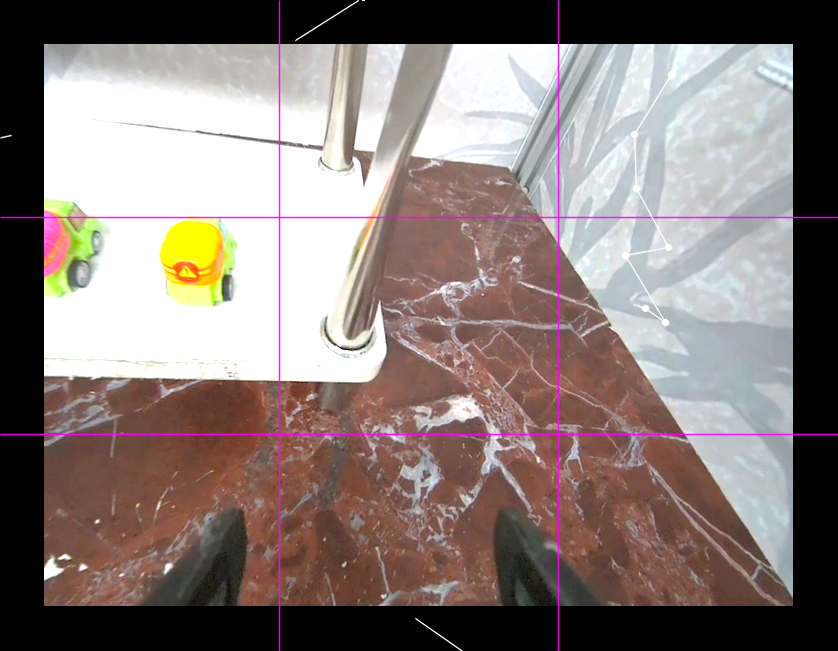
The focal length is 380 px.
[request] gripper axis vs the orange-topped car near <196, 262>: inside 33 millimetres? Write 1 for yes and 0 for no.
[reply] 0
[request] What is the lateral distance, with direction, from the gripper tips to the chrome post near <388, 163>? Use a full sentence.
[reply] Measured left/right from the fingertips, the chrome post near <388, 163> sits 10 millimetres to the right.
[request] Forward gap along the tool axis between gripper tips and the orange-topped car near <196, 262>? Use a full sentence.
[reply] The gripper's remaining advance to be level with the orange-topped car near <196, 262> is 98 millimetres.
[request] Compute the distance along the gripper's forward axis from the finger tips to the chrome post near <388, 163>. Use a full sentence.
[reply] The gripper's remaining advance to be level with the chrome post near <388, 163> is 75 millimetres.
